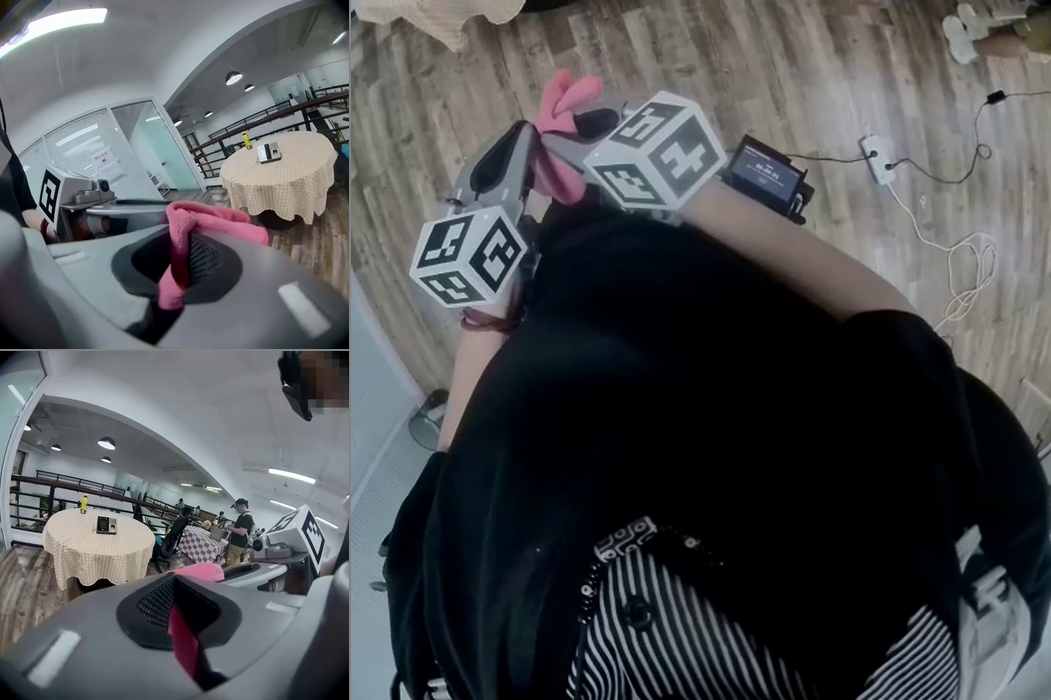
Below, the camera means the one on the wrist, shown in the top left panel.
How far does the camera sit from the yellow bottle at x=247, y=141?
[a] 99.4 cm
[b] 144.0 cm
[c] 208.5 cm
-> a
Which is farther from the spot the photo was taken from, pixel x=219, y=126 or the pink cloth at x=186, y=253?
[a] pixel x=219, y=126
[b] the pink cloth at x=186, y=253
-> a
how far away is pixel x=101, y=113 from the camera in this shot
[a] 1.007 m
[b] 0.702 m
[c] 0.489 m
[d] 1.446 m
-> d
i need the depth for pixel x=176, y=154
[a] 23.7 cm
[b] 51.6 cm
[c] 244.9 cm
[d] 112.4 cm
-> c
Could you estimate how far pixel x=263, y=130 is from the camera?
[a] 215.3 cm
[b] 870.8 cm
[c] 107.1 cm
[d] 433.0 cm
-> d
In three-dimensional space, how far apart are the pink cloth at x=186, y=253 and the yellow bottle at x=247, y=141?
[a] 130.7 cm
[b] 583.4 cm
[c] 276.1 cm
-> a
